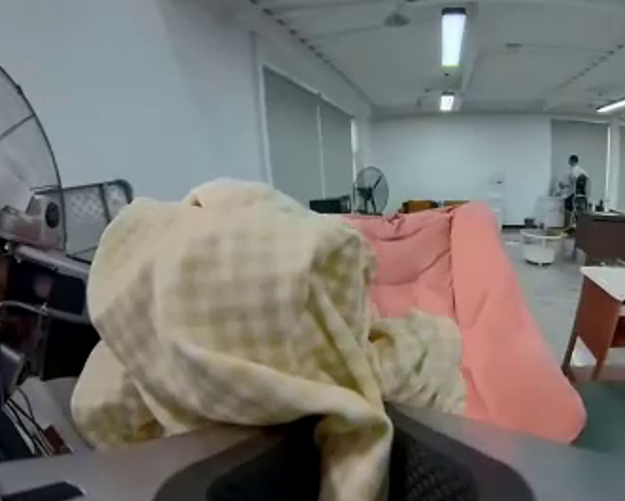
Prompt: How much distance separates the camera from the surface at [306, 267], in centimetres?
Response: 9.1 centimetres.

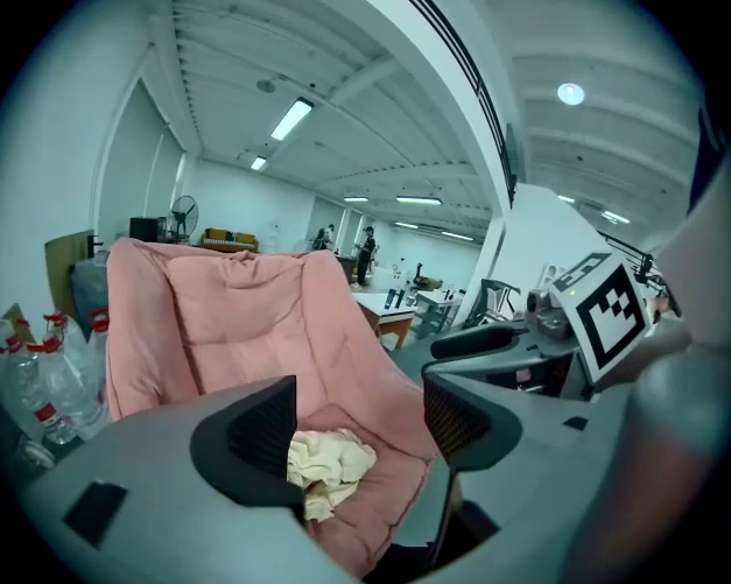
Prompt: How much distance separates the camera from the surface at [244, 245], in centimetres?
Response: 460.4 centimetres.

